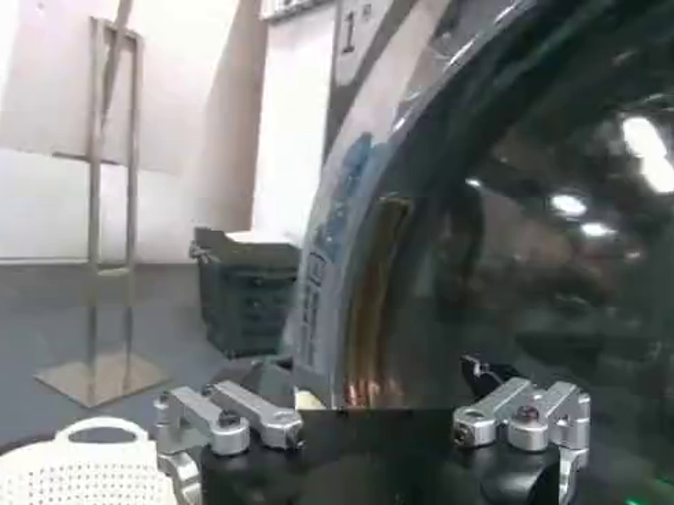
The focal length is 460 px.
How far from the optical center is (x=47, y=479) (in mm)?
704

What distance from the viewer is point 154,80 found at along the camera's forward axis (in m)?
1.57

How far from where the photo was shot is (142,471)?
73.4 cm

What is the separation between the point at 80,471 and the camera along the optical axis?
72.0 cm

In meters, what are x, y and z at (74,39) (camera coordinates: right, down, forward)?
(-0.770, -0.625, 1.346)

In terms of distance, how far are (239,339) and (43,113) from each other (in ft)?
3.39

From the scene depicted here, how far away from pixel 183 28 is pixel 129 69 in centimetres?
26.9

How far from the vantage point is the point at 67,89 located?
1.37m

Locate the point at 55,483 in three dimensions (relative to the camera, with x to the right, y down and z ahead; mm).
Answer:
(-443, 364, 707)

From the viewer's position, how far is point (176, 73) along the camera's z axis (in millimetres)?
1631

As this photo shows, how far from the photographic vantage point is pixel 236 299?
1819mm

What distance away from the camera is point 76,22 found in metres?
1.34

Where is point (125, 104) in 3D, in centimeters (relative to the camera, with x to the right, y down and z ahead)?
(-69.9, -48.6, 151.4)

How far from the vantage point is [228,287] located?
1820mm

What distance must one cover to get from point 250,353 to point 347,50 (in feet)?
5.46
